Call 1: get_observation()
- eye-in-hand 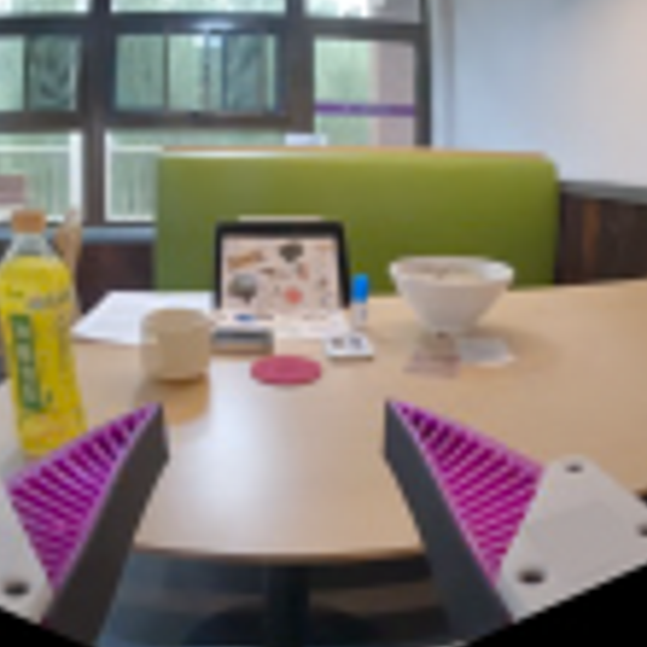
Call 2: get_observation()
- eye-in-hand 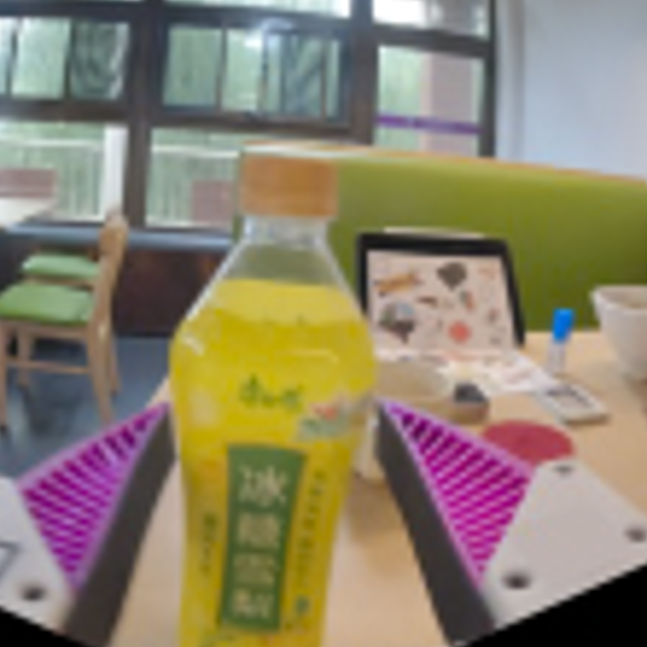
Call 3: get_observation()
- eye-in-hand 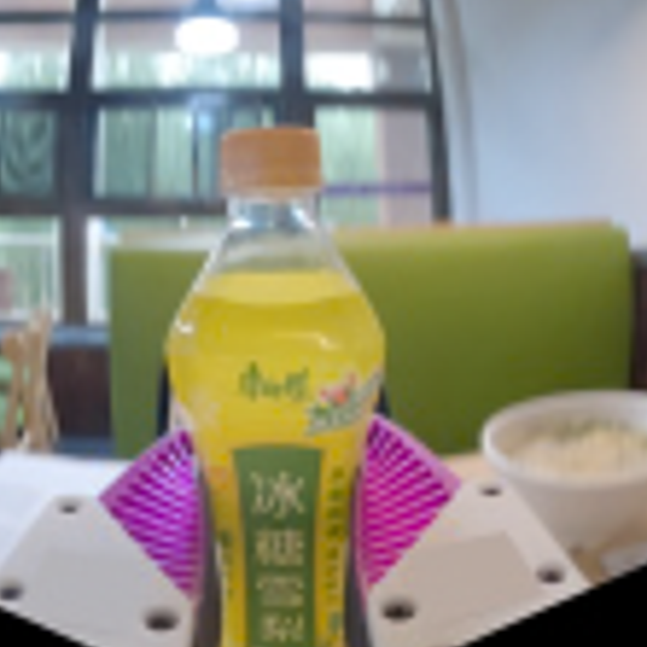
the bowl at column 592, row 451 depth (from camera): 39.1 centimetres.
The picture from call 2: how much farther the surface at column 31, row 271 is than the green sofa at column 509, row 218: 90.0 centimetres.
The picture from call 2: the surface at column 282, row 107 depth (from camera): 295.7 centimetres.
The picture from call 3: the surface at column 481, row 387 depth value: 115.1 centimetres.
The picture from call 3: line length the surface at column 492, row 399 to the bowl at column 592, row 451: 78.7 centimetres.
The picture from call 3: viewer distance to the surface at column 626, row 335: 120.4 centimetres.
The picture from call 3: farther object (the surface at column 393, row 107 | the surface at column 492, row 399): The surface at column 393, row 107.
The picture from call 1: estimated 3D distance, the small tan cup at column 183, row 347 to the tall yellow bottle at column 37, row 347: 22.5 centimetres.
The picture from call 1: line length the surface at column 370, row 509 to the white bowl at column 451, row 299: 41.6 centimetres.
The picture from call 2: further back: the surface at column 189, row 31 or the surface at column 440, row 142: The surface at column 440, row 142.
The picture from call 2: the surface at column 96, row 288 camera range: 174.0 centimetres.
